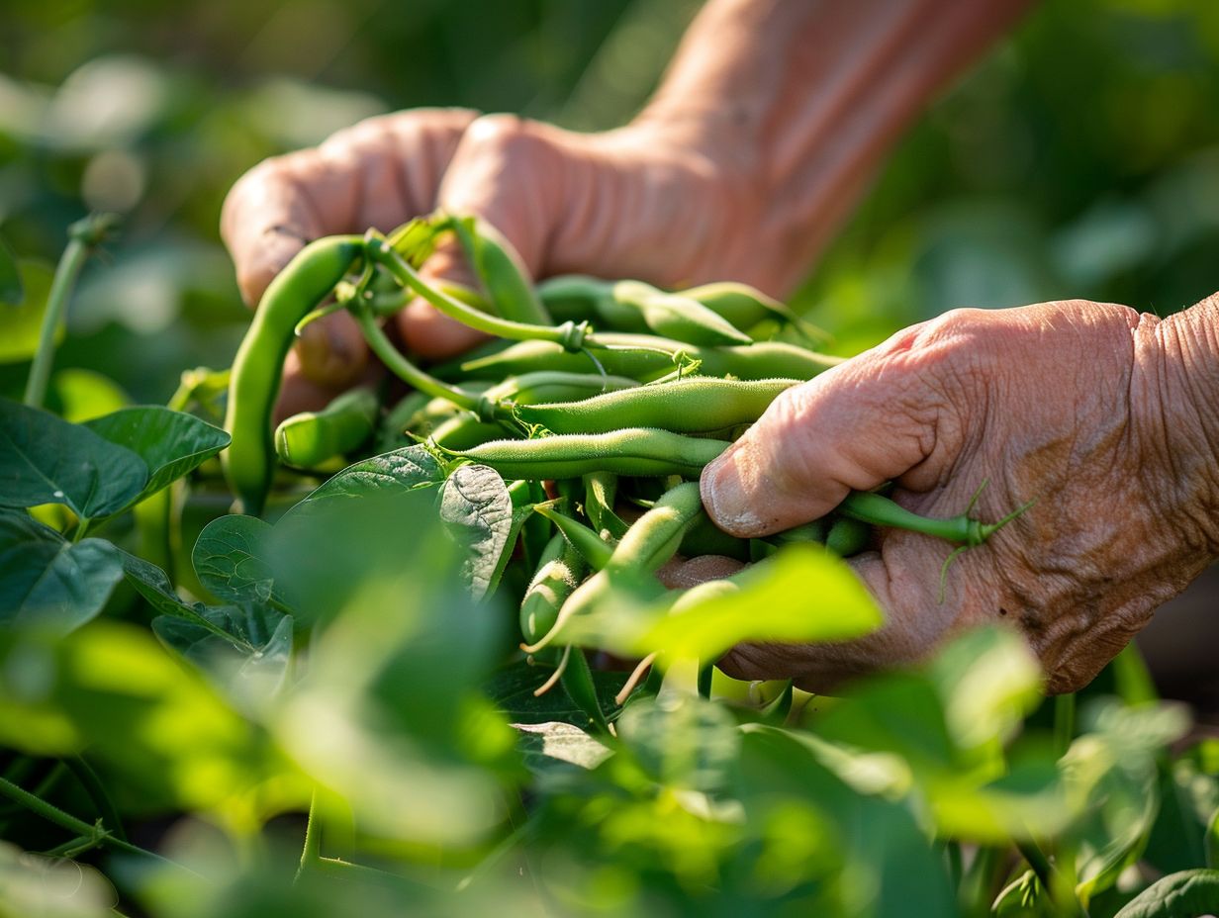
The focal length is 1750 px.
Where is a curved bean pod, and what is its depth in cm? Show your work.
Position in the image: (662, 407)
Opposite edges: (520, 418), (798, 382)
Apparent size = √((798 − 520)² + (418 − 382)²) = 280 px
Real size ≈ 6.9 cm
Distance from the camera = focal length × real size / apparent size = 1750 × 6.9 / 280 = 43.1 cm
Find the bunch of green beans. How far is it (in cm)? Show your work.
Position in the image: (555, 414)
Opposite edges: (250, 329), (993, 530)
Apparent size = √((993 − 250)² + (530 − 329)²) = 770 px
Real size ≈ 20.1 cm
Distance from the camera = focal length × real size / apparent size = 1750 × 20.1 / 770 = 45.7 cm
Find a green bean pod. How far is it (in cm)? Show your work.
Position in the image: (645, 361)
Opposite edges: (432, 368), (839, 357)
Apparent size = √((839 − 432)² + (368 − 357)²) = 407 px
Real size ≈ 10.8 cm
Distance from the camera = focal length × real size / apparent size = 1750 × 10.8 / 407 = 46.4 cm
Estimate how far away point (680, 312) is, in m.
0.47
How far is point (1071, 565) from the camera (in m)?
0.43
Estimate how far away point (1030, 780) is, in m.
0.30
